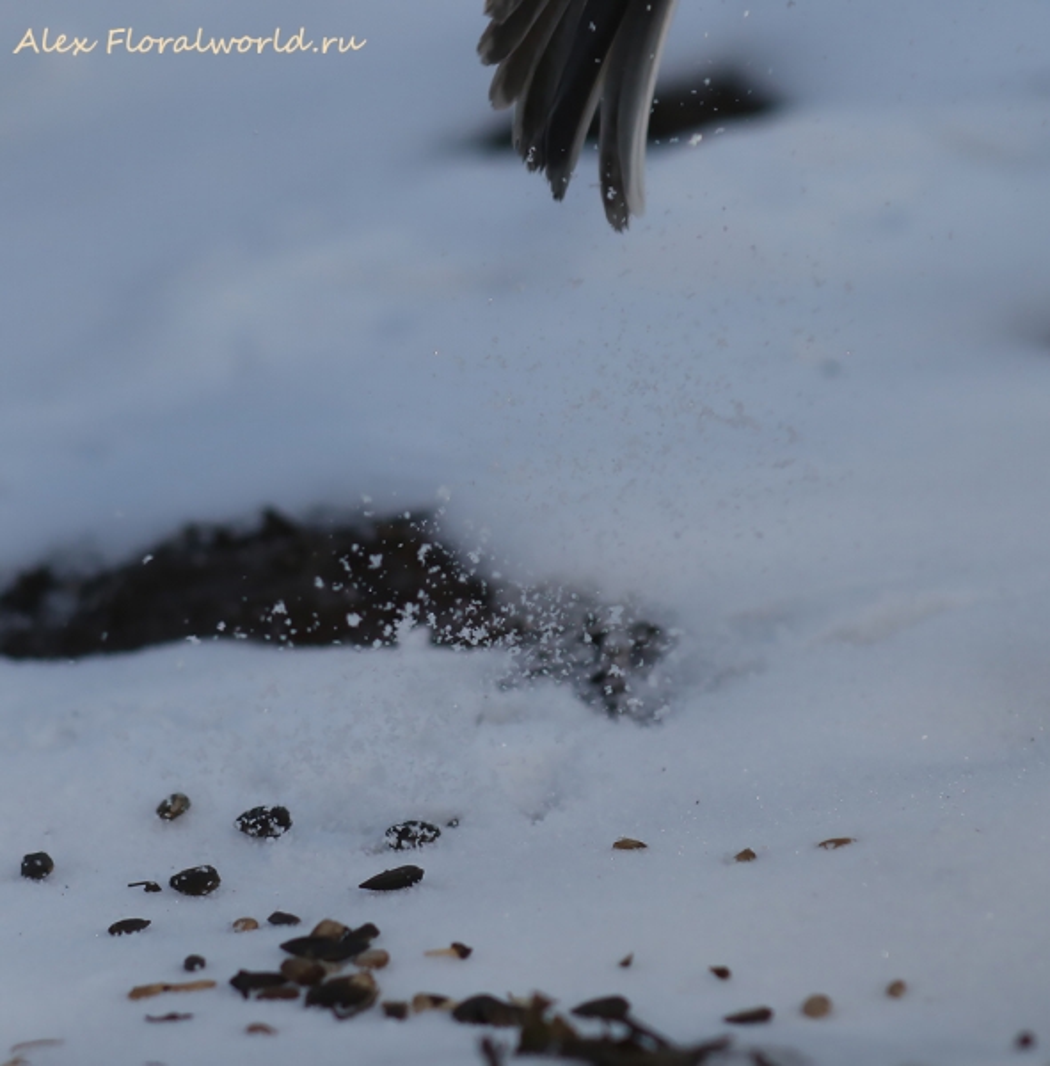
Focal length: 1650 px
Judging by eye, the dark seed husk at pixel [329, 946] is 26 centimetres from the camera.
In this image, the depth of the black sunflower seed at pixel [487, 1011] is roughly 23 centimetres.
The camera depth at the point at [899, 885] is 26 centimetres.
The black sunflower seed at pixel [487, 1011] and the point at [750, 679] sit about 16 centimetres from each other.
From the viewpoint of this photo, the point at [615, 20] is 36 centimetres away.
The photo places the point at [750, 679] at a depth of 38 centimetres.
